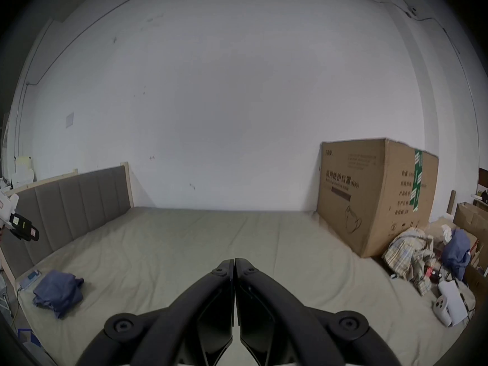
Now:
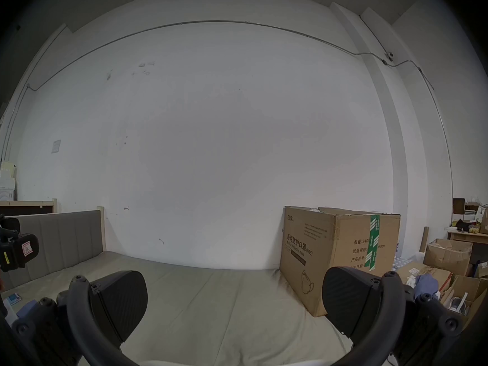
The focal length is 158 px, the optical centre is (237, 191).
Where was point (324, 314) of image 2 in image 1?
[372, 255]
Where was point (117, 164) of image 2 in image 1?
[137, 116]
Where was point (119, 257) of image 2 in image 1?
[148, 210]
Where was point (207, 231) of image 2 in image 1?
[241, 171]
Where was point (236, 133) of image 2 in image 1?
[264, 68]
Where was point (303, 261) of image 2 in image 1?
[348, 196]
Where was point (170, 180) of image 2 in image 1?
[197, 120]
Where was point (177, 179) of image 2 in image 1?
[204, 118]
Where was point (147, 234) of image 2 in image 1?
[176, 181]
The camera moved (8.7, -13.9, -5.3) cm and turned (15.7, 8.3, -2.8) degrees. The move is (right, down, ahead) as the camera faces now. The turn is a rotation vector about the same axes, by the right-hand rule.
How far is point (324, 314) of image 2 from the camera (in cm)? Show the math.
In image 1: (372, 255)
Lens distortion: too large to triangulate
Estimated depth ≈ 53.2 cm
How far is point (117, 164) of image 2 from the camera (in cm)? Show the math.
In image 1: (137, 116)
Lens distortion: too large to triangulate
Estimated depth ≈ 109.4 cm
